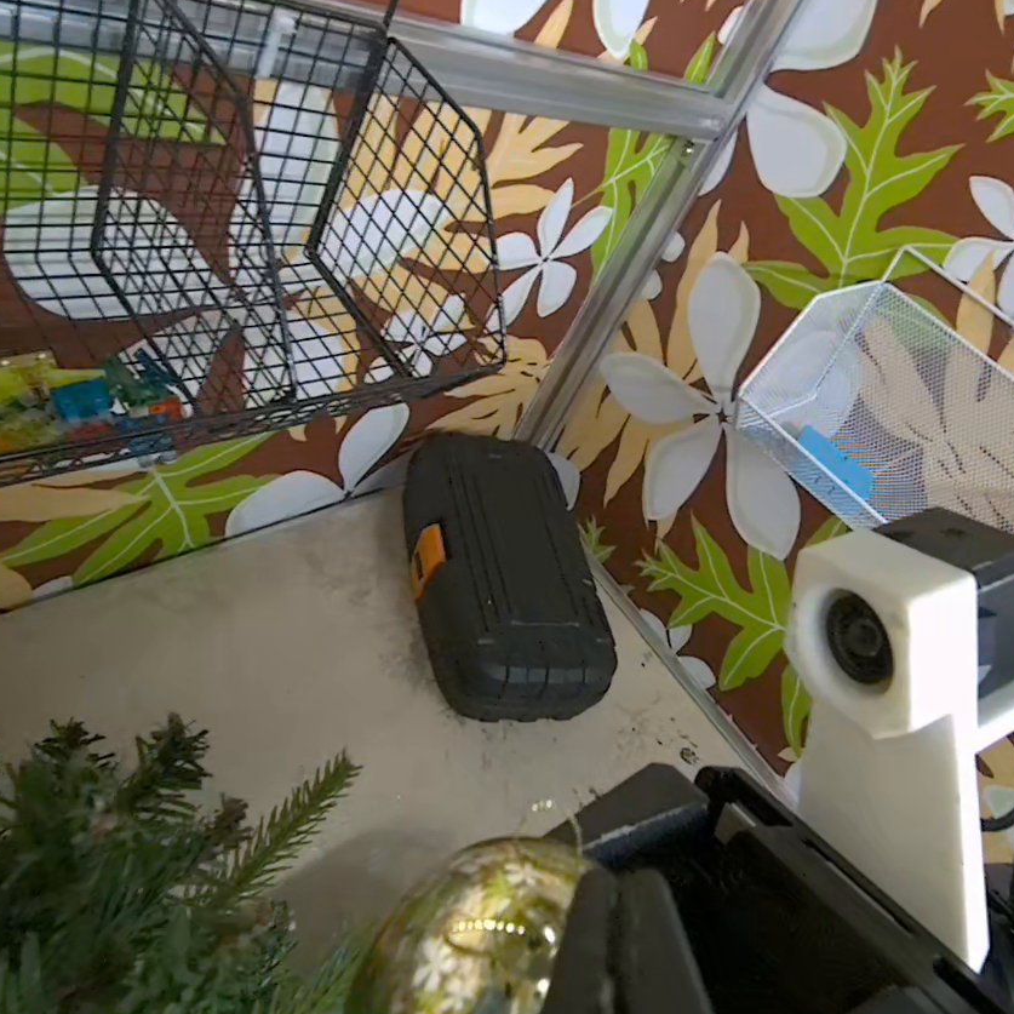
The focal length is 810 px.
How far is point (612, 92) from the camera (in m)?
0.550
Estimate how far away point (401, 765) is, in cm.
58.0
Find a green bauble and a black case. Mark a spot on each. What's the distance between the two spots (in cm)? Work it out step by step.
Green bauble: at (448, 989), depth ~ 14.0 cm
Black case: at (514, 614), depth ~ 63.2 cm
Difference in the image plane ~ 5.7 cm
Depth difference = 63.2 - 14.0 = 49.2 cm
Straight-line distance = sqrt(difference in the image plane**2 + depth difference**2) = sqrt(5.7**2 + 49.2**2) = 49.5 cm
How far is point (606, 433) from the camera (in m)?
0.863
